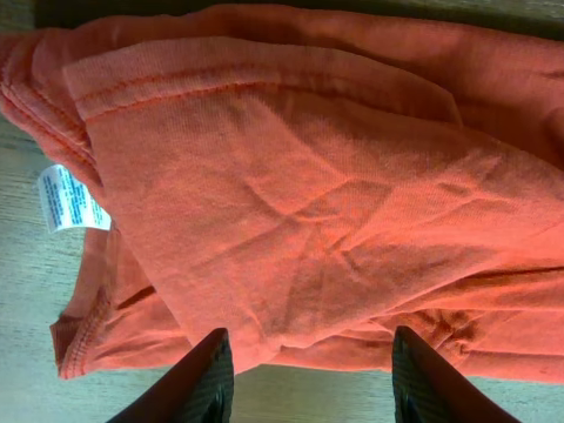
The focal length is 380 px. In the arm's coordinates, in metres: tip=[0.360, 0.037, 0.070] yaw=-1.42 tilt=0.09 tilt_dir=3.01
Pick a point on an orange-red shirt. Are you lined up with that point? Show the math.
Orange-red shirt: at (384, 200)
Going straight down, the gripper lands at: (316, 241)
Gap right in the picture ≈ 0.021 m
Gap up in the picture ≈ 0.020 m
Picture right, in the arm's axes = (cos(yaw), sin(yaw)) = (cos(-1.42), sin(-1.42)) = (0.150, -0.989)
Picture up, in the arm's axes = (-sin(yaw), cos(yaw)) = (0.989, 0.150)
Move = gap right * picture right + gap up * picture up = 0.021 * (0.150, -0.989) + 0.020 * (0.989, 0.150) = (0.023, -0.018) m
Goal = tip + move = (0.360, 0.037) + (0.023, -0.018) = (0.383, 0.019) m
Length of the move = sqrt(0.023^2 + (-0.018)^2) = 0.029 m
Lined up (within 0.02 m)? 0.029 >= 0.02, so no
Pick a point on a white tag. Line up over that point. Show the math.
White tag: at (71, 200)
Going straight down, the gripper lands at: (316, 241)
Gap right in the picture ≈ -0.100 m
Gap up in the picture ≈ 0.003 m
Picture right, in the arm's axes = (cos(yaw), sin(yaw)) = (cos(-1.42), sin(-1.42)) = (0.150, -0.989)
Picture up, in the arm's axes = (-sin(yaw), cos(yaw)) = (0.989, 0.150)
Move = gap right * picture right + gap up * picture up = -0.100 * (0.150, -0.989) + 0.003 * (0.989, 0.150) = (-0.012, 0.099) m
Goal = tip + move = (0.360, 0.037) + (-0.012, 0.099) = (0.348, 0.136) m
Length of the move = sqrt((-0.012)^2 + 0.099^2) = 0.100 m
Already lined up (within 0.02 m)? 0.100 >= 0.02, so no
